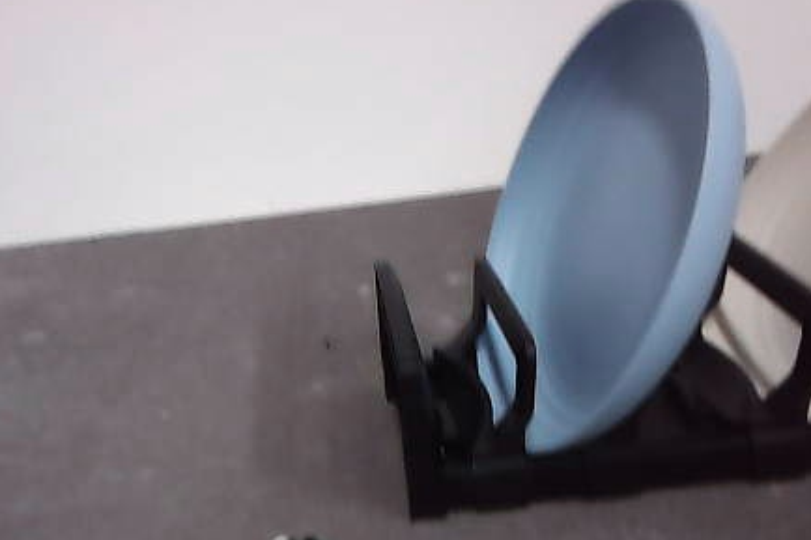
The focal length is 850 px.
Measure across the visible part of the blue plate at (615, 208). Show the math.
Physical span ≈ 17.9 cm
Edges: (530, 451), (694, 6)
Span in the image = √((694 − 530)² + (451 − 6)²) = 474 px
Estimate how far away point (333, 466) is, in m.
0.423
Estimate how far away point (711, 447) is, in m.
0.369
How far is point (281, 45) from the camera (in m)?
0.710
